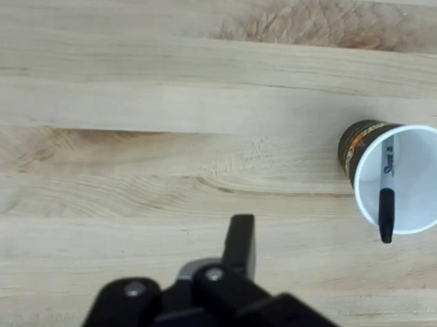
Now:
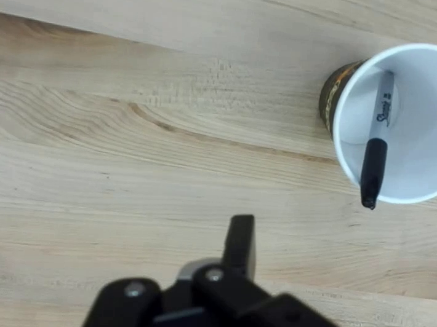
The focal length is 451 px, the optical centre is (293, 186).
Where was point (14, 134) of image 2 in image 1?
[117, 212]
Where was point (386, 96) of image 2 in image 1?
[389, 150]
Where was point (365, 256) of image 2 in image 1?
[389, 262]
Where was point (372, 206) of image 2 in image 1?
[389, 241]
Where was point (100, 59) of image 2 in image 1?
[172, 149]
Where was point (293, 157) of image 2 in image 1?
[323, 197]
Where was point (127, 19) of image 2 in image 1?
[189, 118]
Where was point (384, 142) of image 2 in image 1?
[392, 190]
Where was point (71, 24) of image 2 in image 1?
[149, 129]
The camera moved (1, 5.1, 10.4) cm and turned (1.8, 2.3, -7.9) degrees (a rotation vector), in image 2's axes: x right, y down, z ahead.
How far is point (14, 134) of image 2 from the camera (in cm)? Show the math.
In image 1: (117, 212)
Lens distortion: small
Without the rotation = (117, 212) rotated by (-1.8, -2.3, 7.9) degrees = (93, 201)
Disparity in x = 93 - 14 = 79 px
Pixels from centre = 93 - 293 = -200 px
Depth = (focal length * move right - pixels from centre * move ahead) / disparity = (451 * 1 - (-200) * 10.4) / 79 = (451 - (-2080)) / 79 = 2531 / 79 = 32.0 cm
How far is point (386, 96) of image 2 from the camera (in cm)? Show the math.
In image 1: (389, 150)
Lens distortion: small
Without the rotation = (389, 150) rotated by (-1.8, -2.3, 7.9) degrees = (373, 177)
Disparity in y = 177 - 96 = 81 px
Pixels from centre = 177 - 186 = -9 px
Depth = (focal length * move down - pixels from centre * move ahead) / disparity = (451 * 5.1 - (-9) * 10.4) / 81 = (2300.1 - (-93.6)) / 81 = 2393.7 / 81 = 29.6 cm
